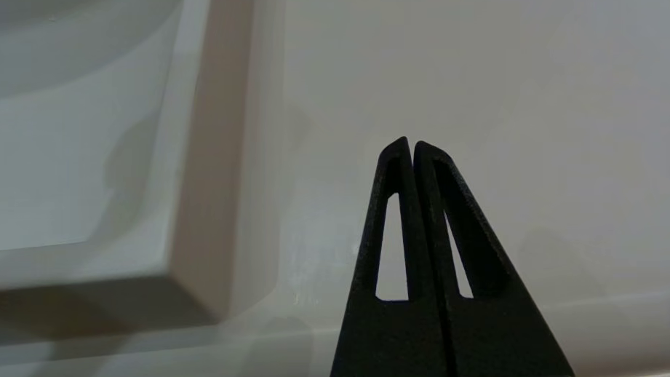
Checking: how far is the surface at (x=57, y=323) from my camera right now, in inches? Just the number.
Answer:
9.0
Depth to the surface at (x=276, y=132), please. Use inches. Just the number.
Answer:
11.3
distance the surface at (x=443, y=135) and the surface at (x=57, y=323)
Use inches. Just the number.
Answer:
8.4
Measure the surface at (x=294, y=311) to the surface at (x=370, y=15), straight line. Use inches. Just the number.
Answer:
8.1
